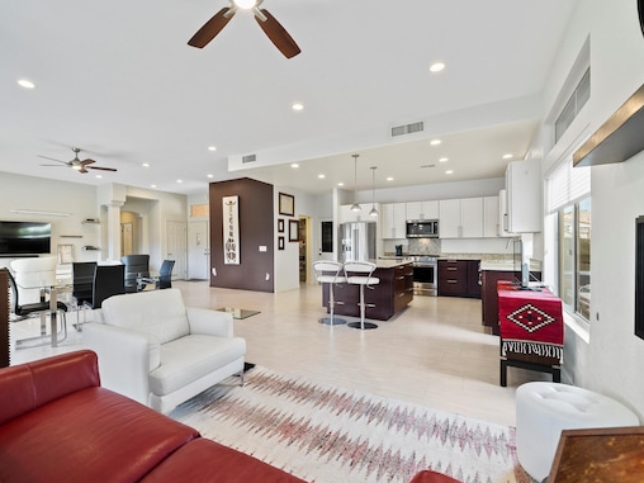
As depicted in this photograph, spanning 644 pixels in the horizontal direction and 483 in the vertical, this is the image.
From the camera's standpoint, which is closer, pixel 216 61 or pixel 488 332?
pixel 216 61

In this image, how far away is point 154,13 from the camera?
2.32 meters

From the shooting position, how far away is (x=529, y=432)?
1.72 meters

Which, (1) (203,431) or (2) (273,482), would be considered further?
(1) (203,431)

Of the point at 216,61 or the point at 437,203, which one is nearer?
the point at 216,61

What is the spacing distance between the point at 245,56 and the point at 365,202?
21.1ft

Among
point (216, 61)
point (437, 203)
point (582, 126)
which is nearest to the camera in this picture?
point (582, 126)

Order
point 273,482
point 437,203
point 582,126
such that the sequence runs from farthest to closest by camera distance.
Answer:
point 437,203
point 582,126
point 273,482

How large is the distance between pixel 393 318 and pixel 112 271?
428 cm

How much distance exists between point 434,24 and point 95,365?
3380 millimetres

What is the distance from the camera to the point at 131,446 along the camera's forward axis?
1118 mm

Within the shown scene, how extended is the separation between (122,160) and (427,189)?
7.18 meters

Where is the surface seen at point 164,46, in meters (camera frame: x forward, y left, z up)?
(2.70, 1.39, 1.71)

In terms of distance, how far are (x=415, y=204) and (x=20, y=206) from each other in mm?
9707

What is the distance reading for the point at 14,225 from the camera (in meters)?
6.97

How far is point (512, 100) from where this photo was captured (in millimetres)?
3987

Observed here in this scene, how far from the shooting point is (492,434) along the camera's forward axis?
6.87 ft

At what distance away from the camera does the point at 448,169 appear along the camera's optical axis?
21.3ft

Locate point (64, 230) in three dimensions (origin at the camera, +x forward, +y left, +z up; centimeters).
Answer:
(798, 700, 30)

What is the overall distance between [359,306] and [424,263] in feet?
10.3

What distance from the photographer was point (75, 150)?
18.0 ft

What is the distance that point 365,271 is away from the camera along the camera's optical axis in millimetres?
4696

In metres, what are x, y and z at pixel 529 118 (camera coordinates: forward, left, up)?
(3.90, -2.38, 1.42)
